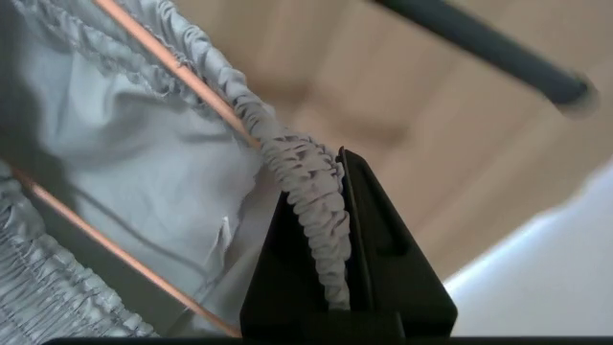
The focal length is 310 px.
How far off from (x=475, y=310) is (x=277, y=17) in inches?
35.88

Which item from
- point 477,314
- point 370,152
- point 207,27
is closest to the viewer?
point 207,27

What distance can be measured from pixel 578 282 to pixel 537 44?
1.887 ft

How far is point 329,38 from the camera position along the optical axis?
359mm

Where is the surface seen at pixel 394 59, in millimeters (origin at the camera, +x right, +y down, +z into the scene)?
(115, -147, 400)

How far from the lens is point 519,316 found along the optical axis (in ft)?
2.523

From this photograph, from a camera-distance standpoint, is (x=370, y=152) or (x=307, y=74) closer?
(x=307, y=74)

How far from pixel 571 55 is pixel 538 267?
0.543 m

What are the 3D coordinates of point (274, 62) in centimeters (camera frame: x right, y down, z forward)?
(-3.6, -13.2, 36.9)

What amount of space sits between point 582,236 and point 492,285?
244 millimetres

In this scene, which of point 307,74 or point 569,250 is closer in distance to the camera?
point 307,74

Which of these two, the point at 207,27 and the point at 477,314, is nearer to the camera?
the point at 207,27

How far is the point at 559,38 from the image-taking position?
0.403 metres

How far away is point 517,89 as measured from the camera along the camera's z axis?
0.475m

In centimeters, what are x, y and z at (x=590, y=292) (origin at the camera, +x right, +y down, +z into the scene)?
(61.6, 25.6, 66.6)

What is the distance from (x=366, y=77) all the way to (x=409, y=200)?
0.345 m

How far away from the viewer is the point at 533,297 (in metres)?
0.749

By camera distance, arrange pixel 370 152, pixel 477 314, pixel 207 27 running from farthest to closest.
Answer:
pixel 477 314
pixel 370 152
pixel 207 27

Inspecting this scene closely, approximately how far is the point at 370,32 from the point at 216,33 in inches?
6.86

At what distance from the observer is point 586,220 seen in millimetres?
673

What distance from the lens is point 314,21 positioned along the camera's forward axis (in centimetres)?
34.0

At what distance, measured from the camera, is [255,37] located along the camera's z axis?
1.116ft

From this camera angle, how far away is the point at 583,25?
38.8 centimetres
